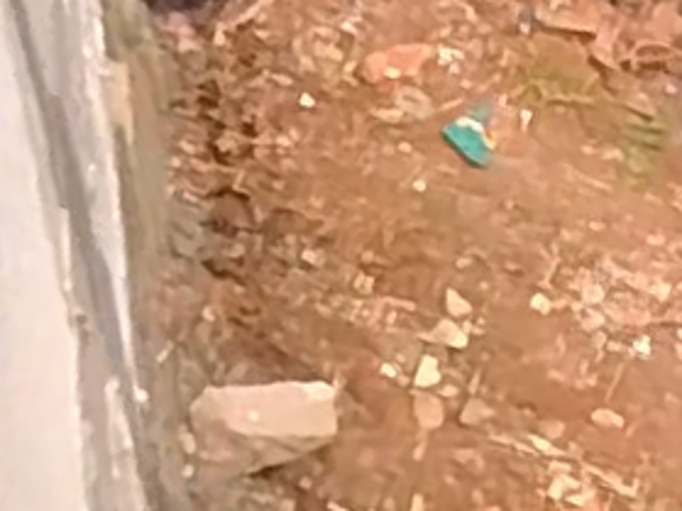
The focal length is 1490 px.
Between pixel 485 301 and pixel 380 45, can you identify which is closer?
pixel 485 301

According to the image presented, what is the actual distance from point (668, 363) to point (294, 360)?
37.0 centimetres

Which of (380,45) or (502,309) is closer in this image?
(502,309)

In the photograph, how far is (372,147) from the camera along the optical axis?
1.561m

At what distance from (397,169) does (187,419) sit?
0.332 metres

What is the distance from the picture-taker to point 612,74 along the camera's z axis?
5.483 feet

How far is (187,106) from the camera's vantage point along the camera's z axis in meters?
1.743

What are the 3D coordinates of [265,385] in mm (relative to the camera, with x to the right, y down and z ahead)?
(-72, 124, 1460)

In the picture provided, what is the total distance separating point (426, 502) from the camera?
140.1 centimetres

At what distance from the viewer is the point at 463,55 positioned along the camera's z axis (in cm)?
165.6

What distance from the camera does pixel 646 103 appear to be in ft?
5.415

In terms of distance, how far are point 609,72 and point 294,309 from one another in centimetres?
46.9

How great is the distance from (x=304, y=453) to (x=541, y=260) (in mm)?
303

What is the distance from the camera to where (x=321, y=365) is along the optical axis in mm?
1475

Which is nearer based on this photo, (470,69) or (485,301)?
(485,301)

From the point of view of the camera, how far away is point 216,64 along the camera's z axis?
1.669 m

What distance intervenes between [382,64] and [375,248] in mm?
250

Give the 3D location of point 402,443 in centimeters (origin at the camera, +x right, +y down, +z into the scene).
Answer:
(5.9, 17.9, 143.3)

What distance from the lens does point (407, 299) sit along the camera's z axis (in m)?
1.488

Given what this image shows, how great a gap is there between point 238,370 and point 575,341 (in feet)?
1.097

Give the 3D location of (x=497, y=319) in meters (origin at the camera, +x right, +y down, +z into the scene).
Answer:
(0.155, 0.063, 1.476)
